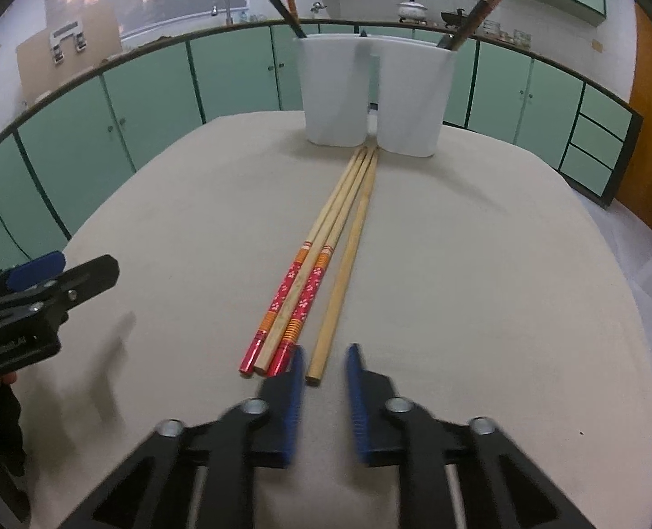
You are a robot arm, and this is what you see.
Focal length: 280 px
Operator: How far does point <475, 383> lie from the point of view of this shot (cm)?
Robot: About 11.0 centimeters.
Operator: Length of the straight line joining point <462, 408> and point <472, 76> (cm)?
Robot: About 202.7 centimeters.
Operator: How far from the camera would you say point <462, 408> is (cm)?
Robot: About 10.3 centimeters.
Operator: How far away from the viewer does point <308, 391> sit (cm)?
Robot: About 11.4 centimeters.
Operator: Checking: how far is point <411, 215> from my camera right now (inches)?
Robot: About 7.7 inches.
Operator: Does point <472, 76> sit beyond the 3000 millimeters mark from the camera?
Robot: No.
